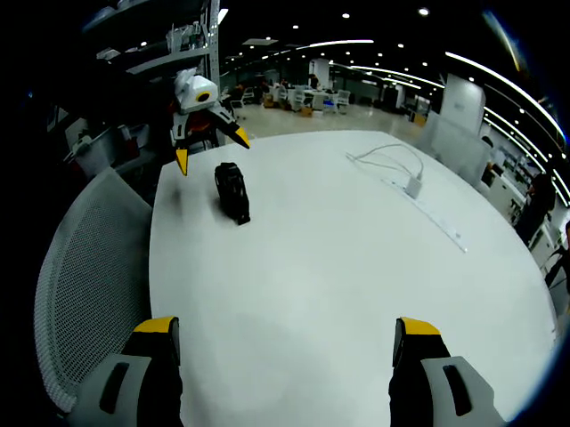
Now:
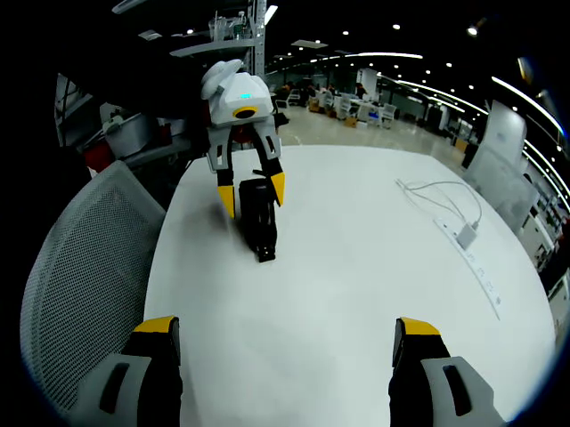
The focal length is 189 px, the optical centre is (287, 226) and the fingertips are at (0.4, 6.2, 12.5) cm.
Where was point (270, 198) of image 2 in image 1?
[241, 176]
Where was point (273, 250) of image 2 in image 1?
[248, 213]
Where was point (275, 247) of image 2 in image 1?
[249, 211]
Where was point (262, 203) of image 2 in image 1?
[234, 178]
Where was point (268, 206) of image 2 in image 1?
[239, 180]
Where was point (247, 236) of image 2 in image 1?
[225, 209]
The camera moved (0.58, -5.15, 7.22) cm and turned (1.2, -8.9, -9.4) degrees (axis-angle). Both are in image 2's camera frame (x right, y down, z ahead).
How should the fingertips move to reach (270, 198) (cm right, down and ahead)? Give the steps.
Same point in image 1: (241, 176)
Lens distortion: too large to triangulate
Estimated depth ≈ 24.5 cm
Right of the camera = (x − centre x) × depth ÷ focal length = (270 − 287) × 24.5 ÷ 189 = -2.2 cm
Down from the camera = (y − centre y) × depth ÷ focal length = (198 − 226) × 24.5 ÷ 189 = -3.6 cm
From the fingertips = (right, down, depth) − fingertips = (-2.2, -3.6, 24.5) − (0.4, 6.2, 12.5) = (-2.6, -9.8, 12.0) cm
Would the fingertips close on that exact spot? no
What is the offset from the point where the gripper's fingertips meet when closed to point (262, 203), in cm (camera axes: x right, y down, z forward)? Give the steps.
Same point in image 1: (234, 178)
Lens distortion: too large to triangulate
Estimated depth ≈ 24.1 cm
Right of the camera = (x − centre x) × depth ÷ focal length = (262 − 287) × 24.1 ÷ 189 = -3.2 cm
Down from the camera = (y − centre y) × depth ÷ focal length = (203 − 226) × 24.1 ÷ 189 = -2.9 cm
From the fingertips = (right, down, depth) − fingertips = (-3.2, -2.9, 24.1) − (0.4, 6.2, 12.5) = (-3.6, -9.1, 11.6) cm
Would the fingertips close on that exact spot? no
